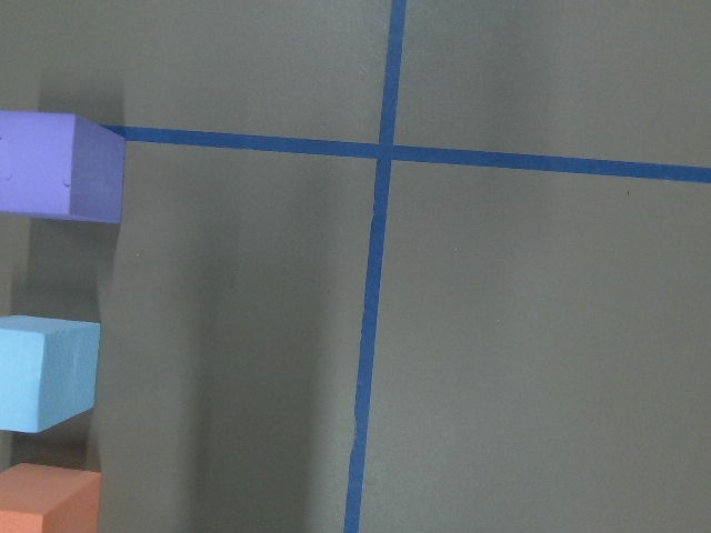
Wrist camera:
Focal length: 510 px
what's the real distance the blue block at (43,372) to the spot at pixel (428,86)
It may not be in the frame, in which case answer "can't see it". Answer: Around 30.6 cm, point to point.
